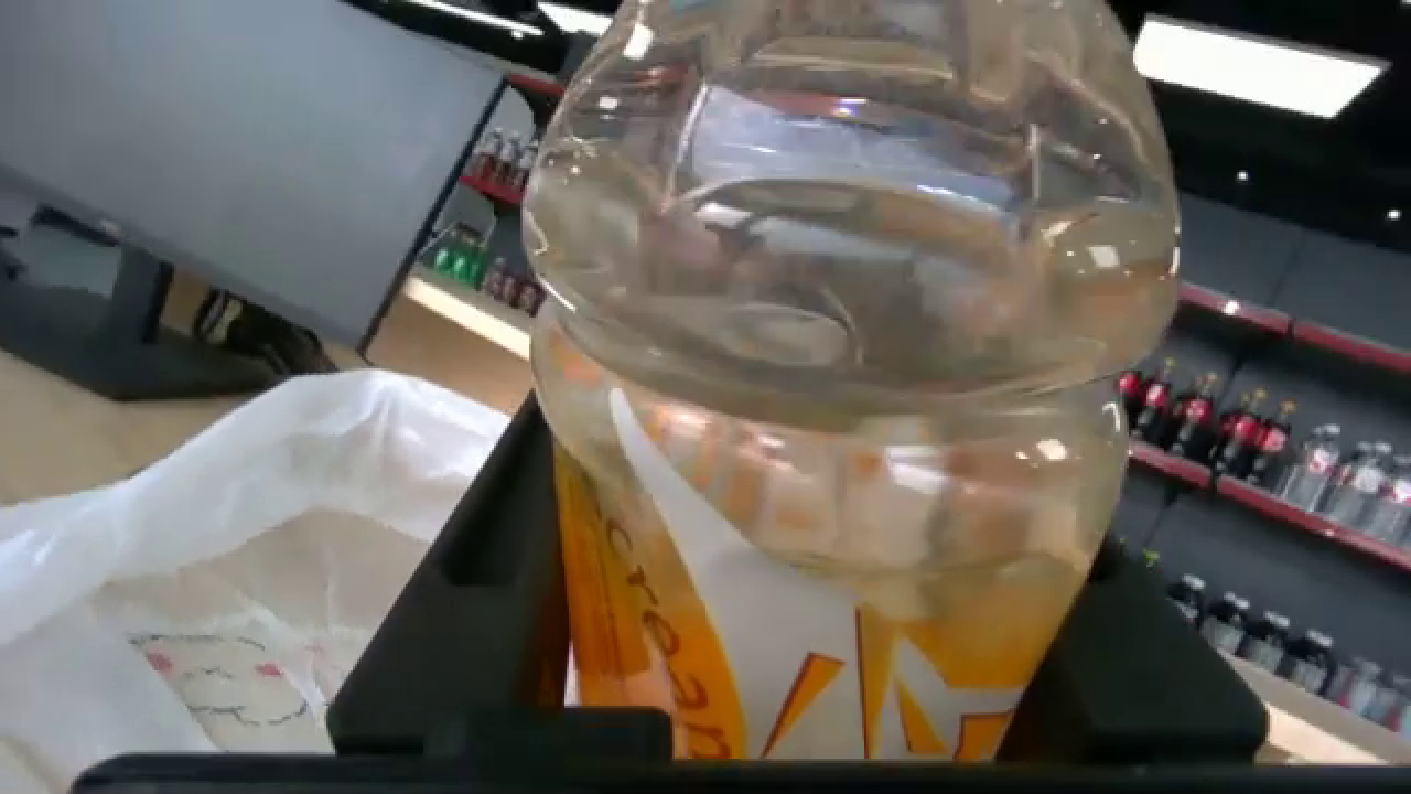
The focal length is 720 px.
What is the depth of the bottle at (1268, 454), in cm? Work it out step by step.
Actual size: about 21.7 cm
Edge pixels: (1259, 486), (1285, 402)
Size in the image = sqrt((1285 - 1259)^2 + (486 - 402)^2) = 88 px
Depth = focal length * actual size / size in the image = 720 * 21.7 / 88 = 177.5 cm
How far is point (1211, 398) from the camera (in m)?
1.750
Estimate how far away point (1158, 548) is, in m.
1.803
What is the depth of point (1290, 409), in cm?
170.1
